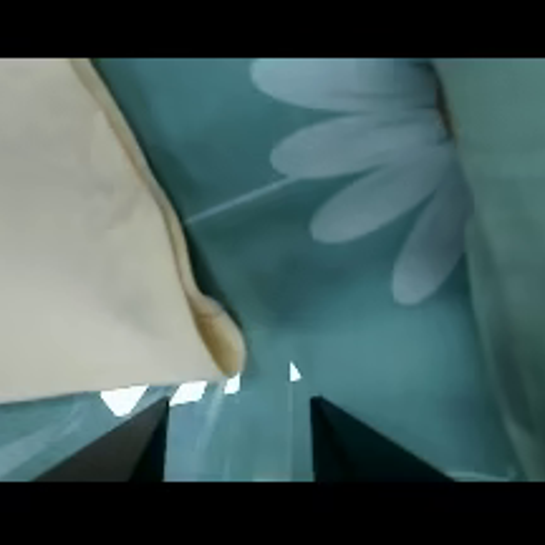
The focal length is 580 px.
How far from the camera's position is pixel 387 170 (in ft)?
0.505

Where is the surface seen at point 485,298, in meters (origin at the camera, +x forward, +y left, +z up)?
(0.164, -0.059, -0.007)

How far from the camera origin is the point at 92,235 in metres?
0.192

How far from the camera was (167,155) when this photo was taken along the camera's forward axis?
17.0 cm

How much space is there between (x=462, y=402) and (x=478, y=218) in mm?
65

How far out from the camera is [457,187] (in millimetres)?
151

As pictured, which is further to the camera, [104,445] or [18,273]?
[18,273]

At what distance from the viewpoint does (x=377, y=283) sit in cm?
17.3

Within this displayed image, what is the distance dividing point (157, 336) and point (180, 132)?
0.077 m

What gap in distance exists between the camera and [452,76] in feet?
0.441

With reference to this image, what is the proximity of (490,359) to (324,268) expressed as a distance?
2.20 inches

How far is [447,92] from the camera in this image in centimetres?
13.8

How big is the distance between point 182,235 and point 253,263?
0.079 feet

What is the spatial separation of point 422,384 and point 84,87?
0.137 metres

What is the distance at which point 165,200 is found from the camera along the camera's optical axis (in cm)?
17.7

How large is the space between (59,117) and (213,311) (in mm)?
77

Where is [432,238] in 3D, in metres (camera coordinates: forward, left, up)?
(0.160, -0.043, 0.009)

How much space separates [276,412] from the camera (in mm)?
215

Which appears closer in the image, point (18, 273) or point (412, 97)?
point (412, 97)

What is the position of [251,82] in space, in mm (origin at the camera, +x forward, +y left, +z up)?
(152, 6, 49)
